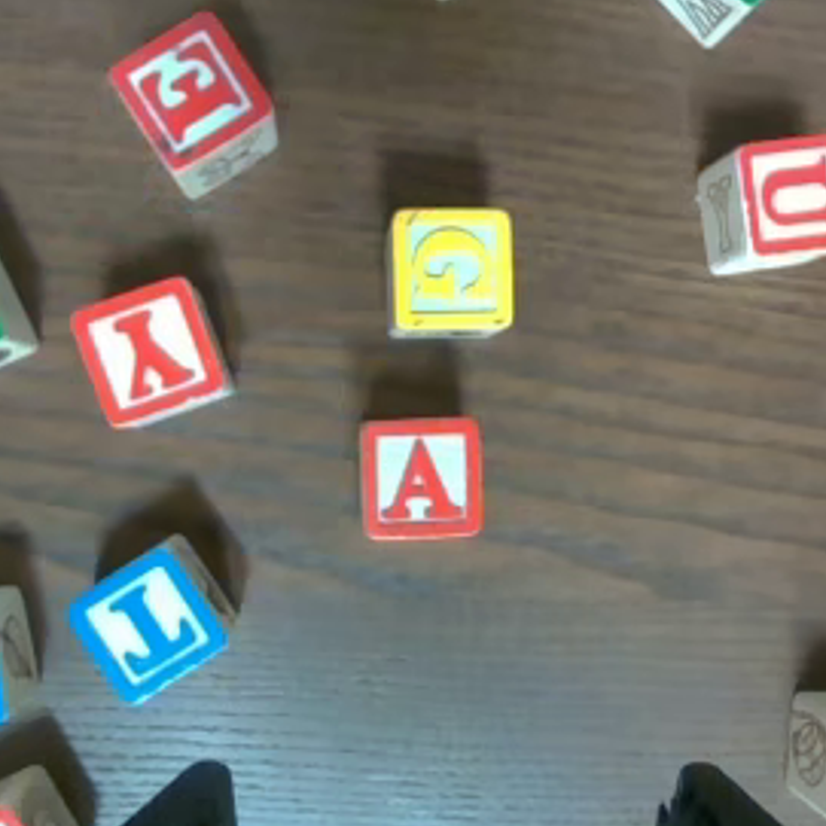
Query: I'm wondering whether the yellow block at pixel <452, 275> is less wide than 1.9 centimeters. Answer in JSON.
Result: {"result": false}
